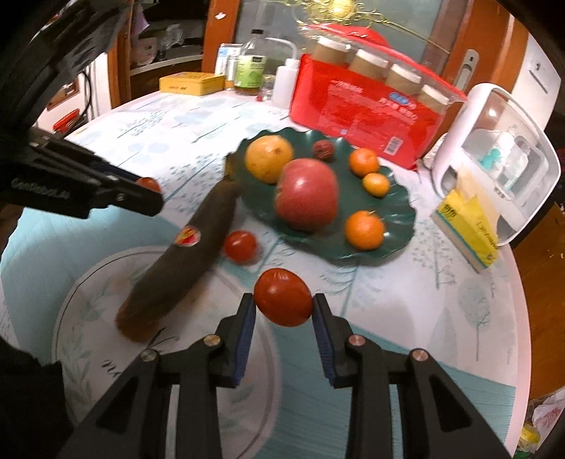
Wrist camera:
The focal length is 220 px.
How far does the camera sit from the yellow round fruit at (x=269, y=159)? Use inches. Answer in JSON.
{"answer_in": 8.4}
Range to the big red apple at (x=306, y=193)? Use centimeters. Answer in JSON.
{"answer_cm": 16.8}
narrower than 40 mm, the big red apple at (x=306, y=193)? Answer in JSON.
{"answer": false}
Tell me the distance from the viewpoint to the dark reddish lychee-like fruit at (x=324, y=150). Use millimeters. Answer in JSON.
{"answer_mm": 287}
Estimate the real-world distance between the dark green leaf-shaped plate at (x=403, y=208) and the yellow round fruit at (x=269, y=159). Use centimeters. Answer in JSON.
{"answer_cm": 18.2}
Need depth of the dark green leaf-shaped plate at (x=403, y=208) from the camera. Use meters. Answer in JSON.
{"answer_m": 0.253}
